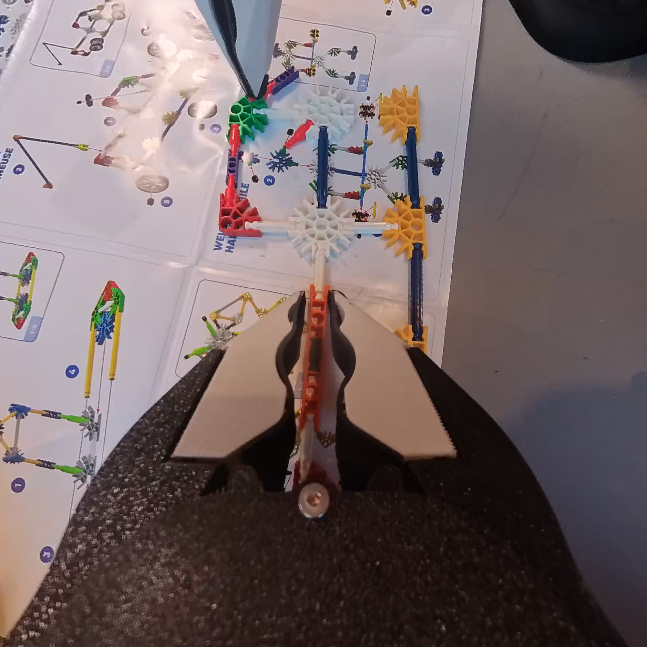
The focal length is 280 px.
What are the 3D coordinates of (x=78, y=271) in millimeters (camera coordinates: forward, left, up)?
(156, 137, 29)

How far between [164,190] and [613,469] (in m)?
0.28

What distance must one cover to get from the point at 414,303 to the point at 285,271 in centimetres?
7.3

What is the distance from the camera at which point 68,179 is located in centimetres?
16.5

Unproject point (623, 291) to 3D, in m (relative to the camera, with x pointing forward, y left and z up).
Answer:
(0.155, -0.168, 0.018)

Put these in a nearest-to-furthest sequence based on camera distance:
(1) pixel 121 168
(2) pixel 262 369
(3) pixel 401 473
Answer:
(3) pixel 401 473
(2) pixel 262 369
(1) pixel 121 168

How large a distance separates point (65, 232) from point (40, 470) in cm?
12.8

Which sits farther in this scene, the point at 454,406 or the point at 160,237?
the point at 160,237

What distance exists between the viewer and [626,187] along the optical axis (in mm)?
167

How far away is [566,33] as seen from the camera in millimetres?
176

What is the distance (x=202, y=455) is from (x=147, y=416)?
0.89 inches

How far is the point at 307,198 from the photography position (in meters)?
0.17

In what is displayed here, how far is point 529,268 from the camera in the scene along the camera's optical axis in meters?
0.16

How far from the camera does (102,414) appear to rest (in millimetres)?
142

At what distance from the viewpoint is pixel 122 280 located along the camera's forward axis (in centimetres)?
15.5

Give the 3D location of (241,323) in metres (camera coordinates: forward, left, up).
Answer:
(0.152, 0.045, 0.000)

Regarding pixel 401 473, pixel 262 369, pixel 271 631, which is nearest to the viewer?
pixel 271 631

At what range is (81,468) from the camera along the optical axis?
13.8cm

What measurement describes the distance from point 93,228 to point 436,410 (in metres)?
0.20

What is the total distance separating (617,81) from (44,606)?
33.4cm

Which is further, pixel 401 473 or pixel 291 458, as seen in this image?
pixel 291 458

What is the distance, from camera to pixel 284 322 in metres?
0.11

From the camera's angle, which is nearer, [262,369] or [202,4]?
[262,369]
